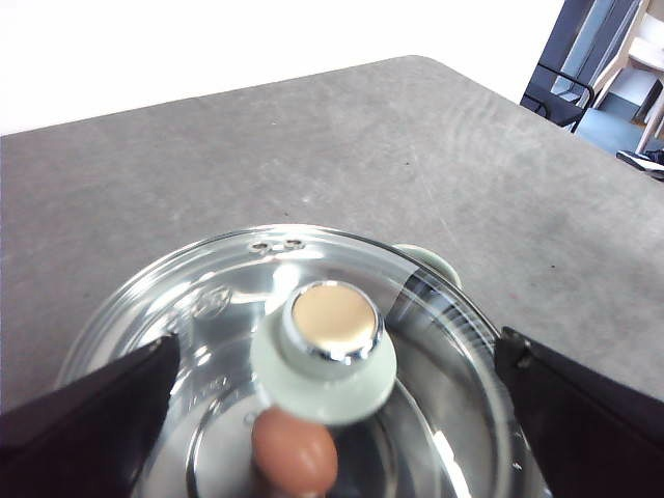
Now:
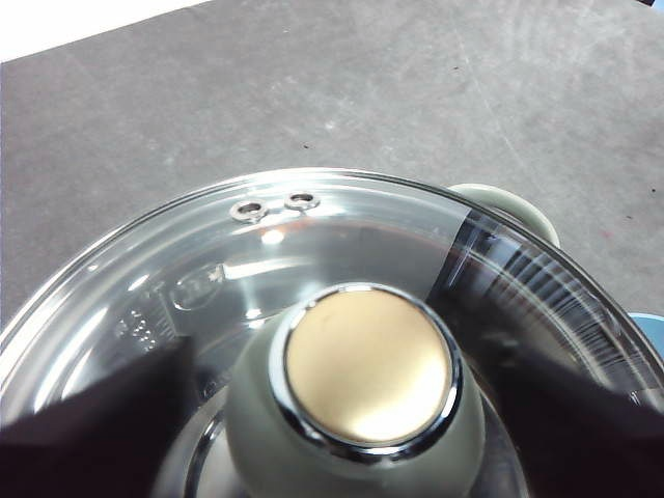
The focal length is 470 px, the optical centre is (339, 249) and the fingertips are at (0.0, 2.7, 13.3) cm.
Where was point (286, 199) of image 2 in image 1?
[284, 242]
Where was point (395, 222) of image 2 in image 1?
[354, 266]
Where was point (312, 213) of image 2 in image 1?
[300, 254]
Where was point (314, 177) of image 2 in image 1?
[302, 231]
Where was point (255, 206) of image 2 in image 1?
[263, 245]
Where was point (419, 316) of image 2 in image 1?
[363, 301]
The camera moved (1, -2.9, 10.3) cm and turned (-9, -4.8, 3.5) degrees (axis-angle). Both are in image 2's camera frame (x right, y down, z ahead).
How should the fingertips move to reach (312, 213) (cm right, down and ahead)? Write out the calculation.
In image 1: (300, 254)
Lens distortion: small
Without the rotation = (300, 254) rotated by (9, 4.8, -3.5) degrees = (337, 181)
Shift in y = 181 − 213 = -32 px
Pixels from centre = 181 − 249 = -68 px
Depth = (focal length × move down − pixels from centre × move ahead) ÷ shift = (470 × (-2.9) − (-68) × 10.3) ÷ (-32) = (-1363 − (-700.4)) ÷ (-32) = -662.6 ÷ (-32) = 20.7 cm
Right of the camera = (x − centre x) × depth ÷ focal length = (312 − 339) × 20.7 ÷ 470 = -1.2 cm
Down from the camera = (y − centre y) × depth ÷ focal length = (213 − 249) × 20.7 ÷ 470 = -1.6 cm
Offset = (right, down, depth) − fingertips = (-1.2, -1.6, 20.7) − (0.0, 2.7, 13.3) = (-1.2, -4.3, 7.4) cm
Between the fingers? no
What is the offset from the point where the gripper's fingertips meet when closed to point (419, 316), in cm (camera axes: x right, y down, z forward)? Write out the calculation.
In image 1: (363, 301)
Lens distortion: small
Without the rotation = (363, 301) rotated by (9, 4.8, -3.5) degrees = (403, 224)
Shift in y = 224 − 316 = -92 px
Pixels from centre = 224 − 249 = -25 px
Depth = (focal length × move down − pixels from centre × move ahead) ÷ shift = (470 × (-2.9) − (-25) × 10.3) ÷ (-92) = (-1363 − (-257.5)) ÷ (-92) = -1105.5 ÷ (-92) = 12.0 cm
Right of the camera = (x − centre x) × depth ÷ focal length = (419 − 339) × 12.0 ÷ 470 = 2.0 cm
Down from the camera = (y − centre y) × depth ÷ focal length = (316 − 249) × 12.0 ÷ 470 = 1.7 cm
Offset = (right, down, depth) − fingertips = (2.0, 1.7, 12.0) − (0.0, 2.7, 13.3) = (2.0, -1.0, -1.3) cm
Between the fingers? maybe
